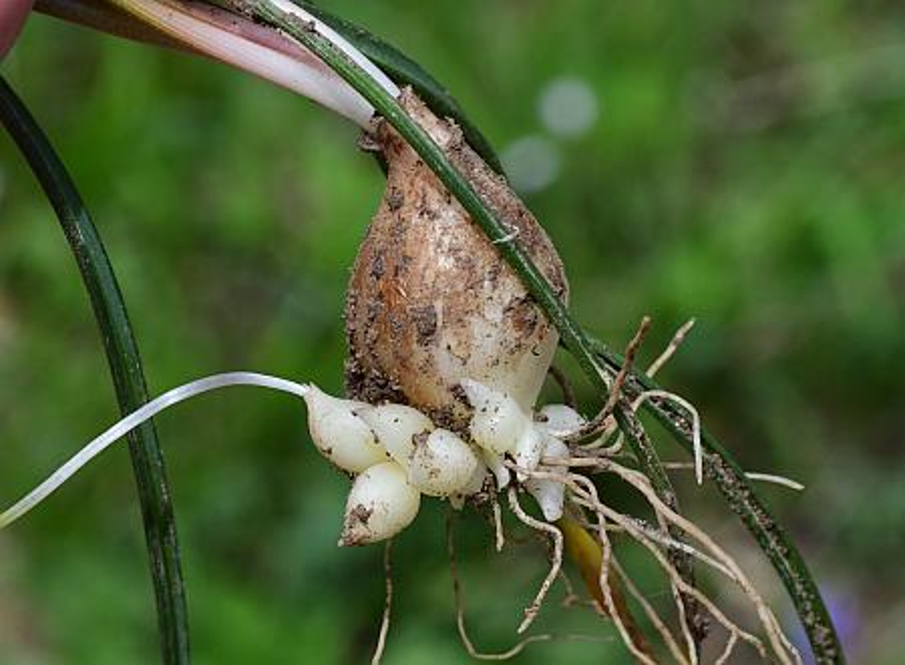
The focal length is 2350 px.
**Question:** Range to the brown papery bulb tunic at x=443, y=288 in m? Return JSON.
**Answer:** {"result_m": 0.197}

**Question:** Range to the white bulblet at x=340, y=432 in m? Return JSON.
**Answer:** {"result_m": 0.200}

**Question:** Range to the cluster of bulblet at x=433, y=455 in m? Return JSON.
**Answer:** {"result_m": 0.198}

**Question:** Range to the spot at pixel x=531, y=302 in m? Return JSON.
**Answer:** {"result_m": 0.197}

